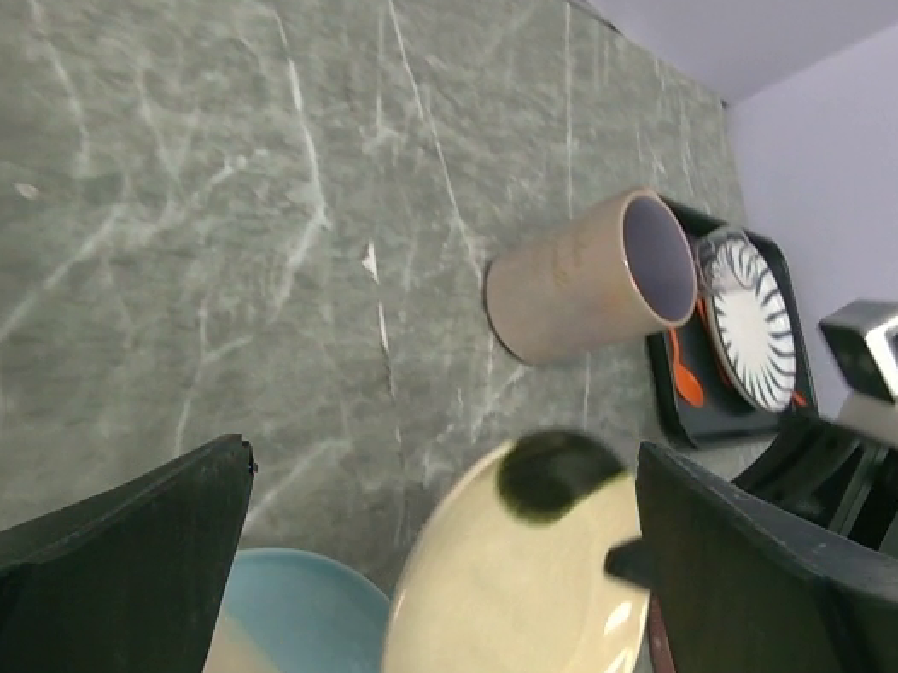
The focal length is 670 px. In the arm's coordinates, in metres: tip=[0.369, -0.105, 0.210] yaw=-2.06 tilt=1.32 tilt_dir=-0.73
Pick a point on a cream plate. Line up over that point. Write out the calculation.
Cream plate: pixel (511, 644)
Spot straight below the gripper: (145, 527)
Offset right in the image ≈ 0.114 m
Offset up in the image ≈ -0.044 m
Image right, in the arm's axes = (cos(yaw), sin(yaw)) = (cos(-2.06), sin(-2.06)) = (-0.470, -0.883)
Image up, in the arm's axes = (-sin(yaw), cos(yaw)) = (0.883, -0.470)
Move = offset right * image right + offset up * image up = 0.114 * (-0.470, -0.883) + (-0.044) * (0.883, -0.470) = (-0.092, -0.080) m
New position = tip + move = (0.369, -0.105) + (-0.092, -0.080) = (0.277, -0.185) m
Length of the move = sqrt((-0.092)^2 + (-0.080)^2) = 0.122 m
Lined up before moving (within 0.02 m)? 0.122 >= 0.02, so no
